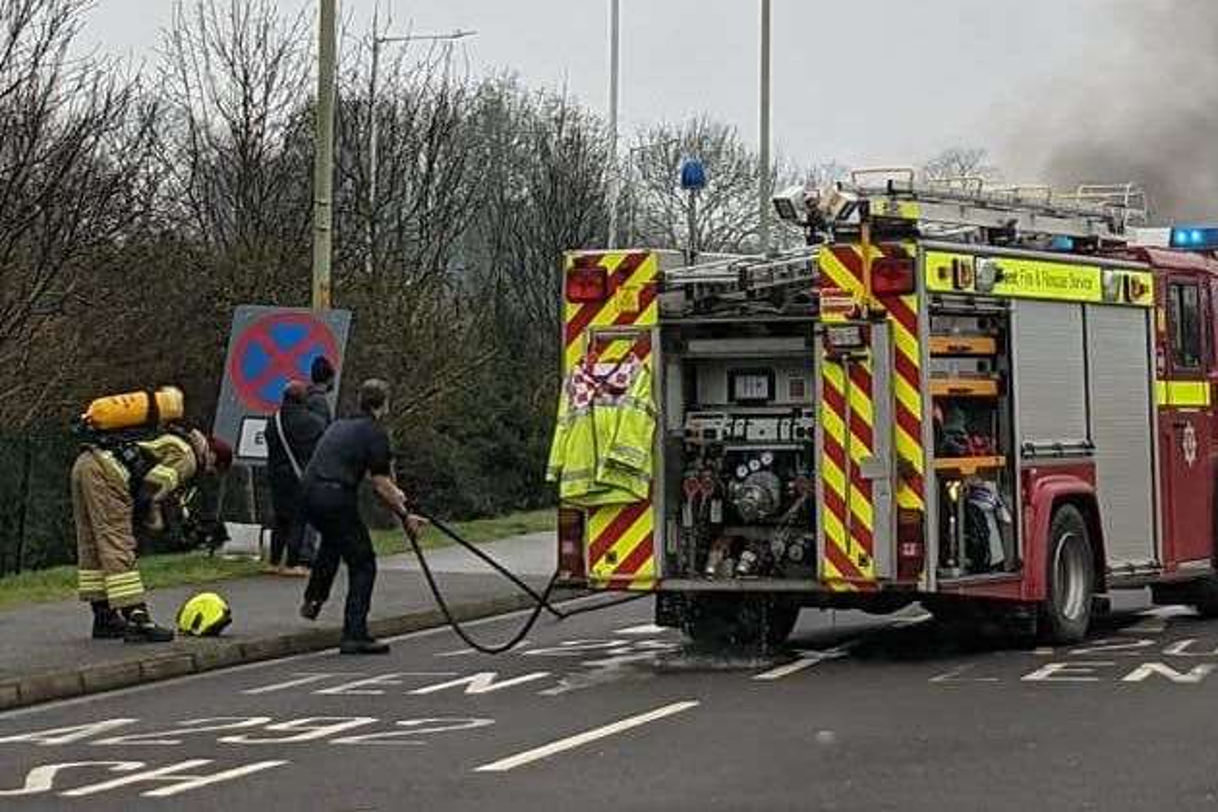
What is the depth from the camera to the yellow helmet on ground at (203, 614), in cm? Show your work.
Opposite edges: (176, 616), (232, 616)
Physical size across the line of sight ≈ 35.6 cm
Size in the image = 232 − 176 = 56 px
Focal length ≈ 2520 px
Depth = focal length × physical size ÷ size in the image = 2520 × 35.6 ÷ 56 = 1602.0 cm
